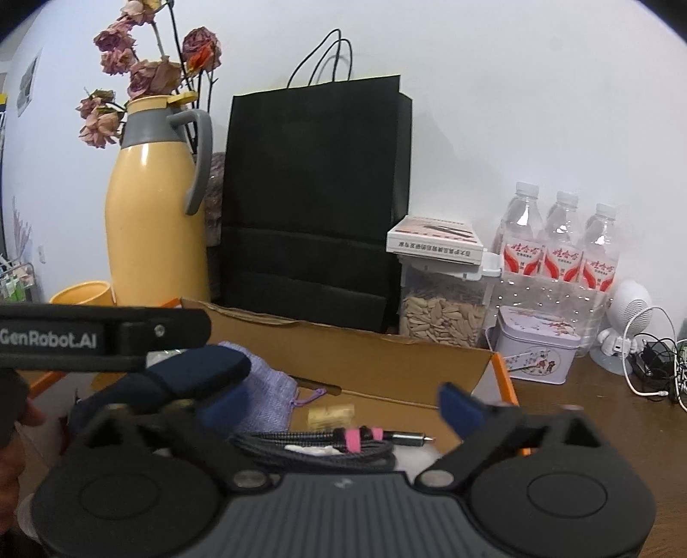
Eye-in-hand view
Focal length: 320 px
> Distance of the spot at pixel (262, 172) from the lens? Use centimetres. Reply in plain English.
Estimated at 39.3 cm.
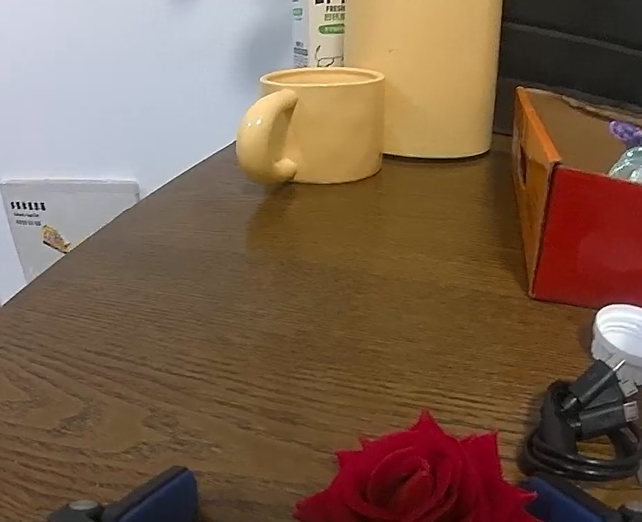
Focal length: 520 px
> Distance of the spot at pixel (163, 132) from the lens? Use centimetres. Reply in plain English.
Estimated at 83.0 cm.
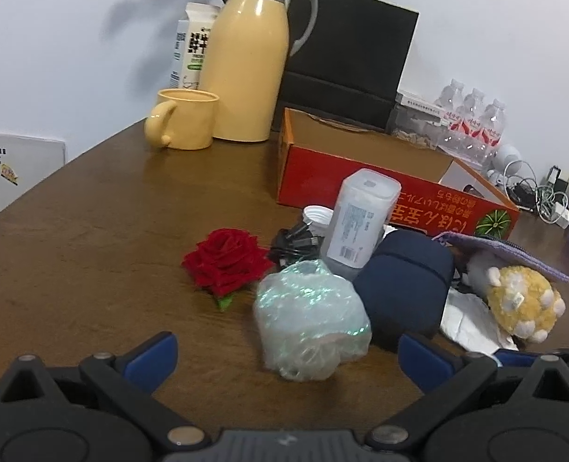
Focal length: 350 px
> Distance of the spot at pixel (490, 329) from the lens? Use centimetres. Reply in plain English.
Estimated at 25.7 cm.
